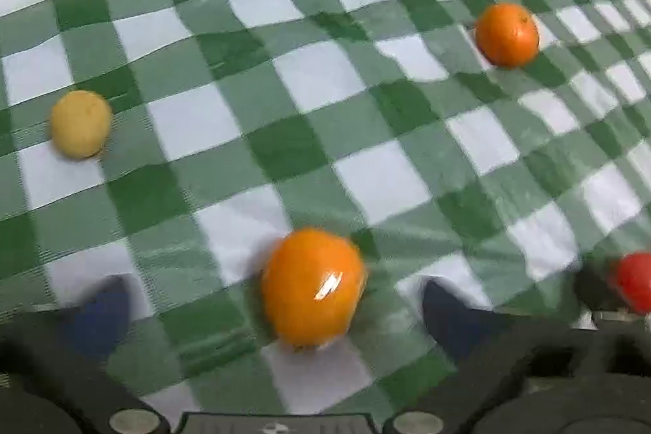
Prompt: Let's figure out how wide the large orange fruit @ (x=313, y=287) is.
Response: 3 centimetres.

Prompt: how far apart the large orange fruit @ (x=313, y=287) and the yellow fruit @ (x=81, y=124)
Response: 11 centimetres.

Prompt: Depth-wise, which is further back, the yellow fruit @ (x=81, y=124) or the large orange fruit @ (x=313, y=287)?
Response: The yellow fruit.

